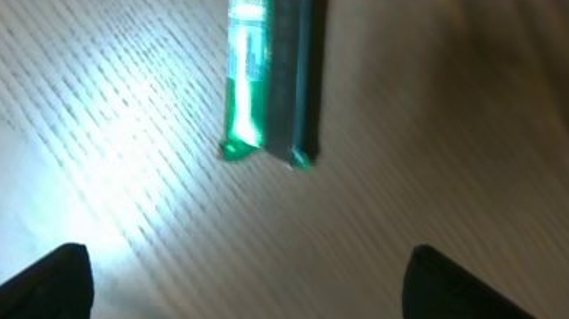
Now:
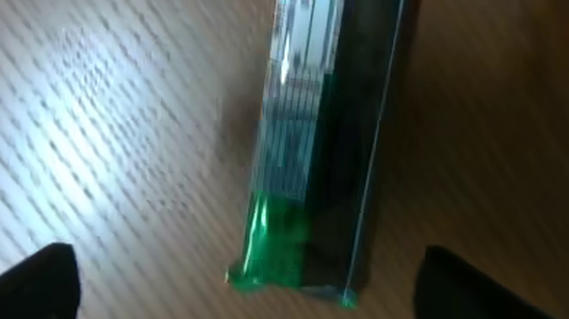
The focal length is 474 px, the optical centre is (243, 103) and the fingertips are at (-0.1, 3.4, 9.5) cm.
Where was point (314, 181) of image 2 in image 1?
[264, 67]
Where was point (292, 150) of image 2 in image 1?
[248, 46]
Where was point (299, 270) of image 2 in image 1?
[263, 135]
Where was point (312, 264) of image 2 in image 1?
[272, 131]
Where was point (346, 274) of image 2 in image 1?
[293, 135]
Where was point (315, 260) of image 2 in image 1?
[274, 128]
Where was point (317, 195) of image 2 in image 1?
[267, 77]
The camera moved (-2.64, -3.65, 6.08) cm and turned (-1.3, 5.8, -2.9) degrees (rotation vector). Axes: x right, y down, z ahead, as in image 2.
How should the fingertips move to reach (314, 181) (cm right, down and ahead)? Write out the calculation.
Match in image 1: (264, 67)
Lens distortion: small
With the camera's turn undone = (264, 67) rotated by (1.3, -5.8, 2.9) degrees = (218, 56)
Shift in y = 56 - 181 = -125 px
Pixels from centre = 56 - 103 = -47 px
Depth = (focal length · move down - pixels from centre · move ahead) / shift = (474 · (-3.65) - (-47) · 6.08) / (-125) = (-1730.1 - (-285.76)) / (-125) = -1444.34 / (-125) = 11.6 cm
Right of the camera = (x - centre x) · depth / focal length = (314 - 243) · 11.6 / 474 = 1.7 cm
Down from the camera = (y - centre y) · depth / focal length = (181 - 103) · 11.6 / 474 = 1.9 cm
From the fingertips = (right, down, depth) - fingertips = (1.7, 1.9, 11.6) - (-0.1, 3.4, 9.5) = (1.8, -1.5, 2.1) cm
If I closed now, would that point be between the fingertips? no
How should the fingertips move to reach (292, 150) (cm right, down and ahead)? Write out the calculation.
Match in image 1: (248, 46)
Lens distortion: small
With the camera's turn undone = (248, 46) rotated by (1.3, -5.8, 2.9) degrees = (203, 34)
Shift in y = 34 - 150 = -116 px
Pixels from centre = 34 - 103 = -69 px
Depth = (focal length · move down - pixels from centre · move ahead) / shift = (474 · (-3.65) - (-69) · 6.08) / (-116) = (-1730.1 - (-419.52)) / (-116) = -1310.58 / (-116) = 11.3 cm
Right of the camera = (x - centre x) · depth / focal length = (292 - 243) · 11.3 / 474 = 1.2 cm
Down from the camera = (y - centre y) · depth / focal length = (150 - 103) · 11.3 / 474 = 1.1 cm
From the fingertips = (right, down, depth) - fingertips = (1.2, 1.1, 11.3) - (-0.1, 3.4, 9.5) = (1.3, -2.3, 1.8) cm
If I closed now, would that point be between the fingertips? no
